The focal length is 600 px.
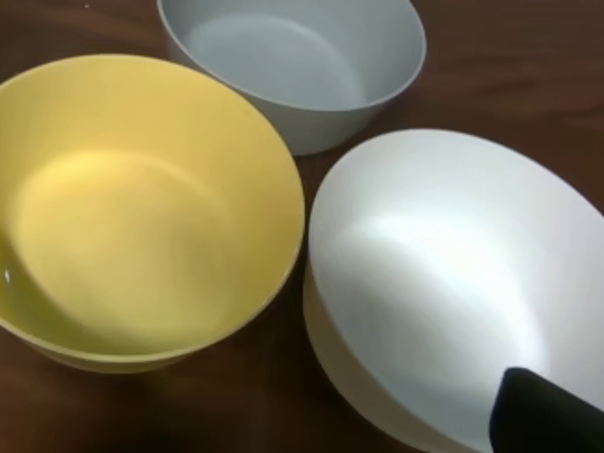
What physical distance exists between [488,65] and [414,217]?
5.30 inches

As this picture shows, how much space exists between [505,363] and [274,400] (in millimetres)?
93

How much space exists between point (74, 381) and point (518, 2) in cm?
35.2

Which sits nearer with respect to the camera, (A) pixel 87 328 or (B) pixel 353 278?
(A) pixel 87 328

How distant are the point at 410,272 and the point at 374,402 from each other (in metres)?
0.077

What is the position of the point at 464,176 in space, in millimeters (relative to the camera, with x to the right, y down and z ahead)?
(62, -20, 249)

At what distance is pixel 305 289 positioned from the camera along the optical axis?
0.210 metres

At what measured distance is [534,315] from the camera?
0.253 meters

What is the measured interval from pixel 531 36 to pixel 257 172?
24.1 cm

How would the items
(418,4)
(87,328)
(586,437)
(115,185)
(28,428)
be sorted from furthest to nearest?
(418,4)
(115,185)
(87,328)
(28,428)
(586,437)

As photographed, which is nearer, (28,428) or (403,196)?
(28,428)

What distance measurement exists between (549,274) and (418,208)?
2.13 inches

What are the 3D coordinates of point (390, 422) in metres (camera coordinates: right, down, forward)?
(0.026, 0.061, 0.197)

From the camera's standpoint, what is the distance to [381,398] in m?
0.187

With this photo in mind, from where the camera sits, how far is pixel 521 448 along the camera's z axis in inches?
3.69

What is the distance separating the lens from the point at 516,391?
0.095 m

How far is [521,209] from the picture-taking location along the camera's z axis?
9.78 inches

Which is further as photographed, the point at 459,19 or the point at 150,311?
the point at 459,19

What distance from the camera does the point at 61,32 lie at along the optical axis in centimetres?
27.9

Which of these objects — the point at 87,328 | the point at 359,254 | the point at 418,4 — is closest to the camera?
the point at 87,328

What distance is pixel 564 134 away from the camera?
335mm

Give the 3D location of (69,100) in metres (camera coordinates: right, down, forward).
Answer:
(-0.087, -0.047, 0.211)

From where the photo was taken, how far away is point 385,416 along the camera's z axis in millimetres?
197
